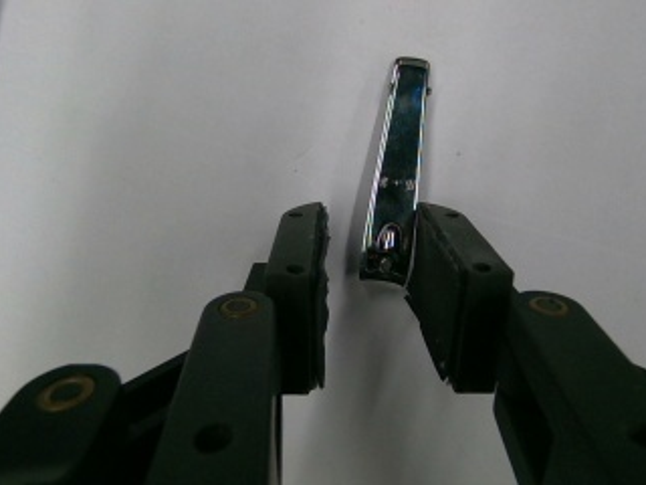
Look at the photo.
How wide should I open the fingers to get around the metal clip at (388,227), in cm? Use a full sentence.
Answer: Edge to edge, the metal clip at (388,227) spans 1.0 cm.
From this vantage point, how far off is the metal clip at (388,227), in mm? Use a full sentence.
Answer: The metal clip at (388,227) lies at roughly 100 mm from the camera.
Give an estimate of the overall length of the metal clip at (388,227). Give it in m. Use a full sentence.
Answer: The longest measurement of the metal clip at (388,227) is around 0.055 m.
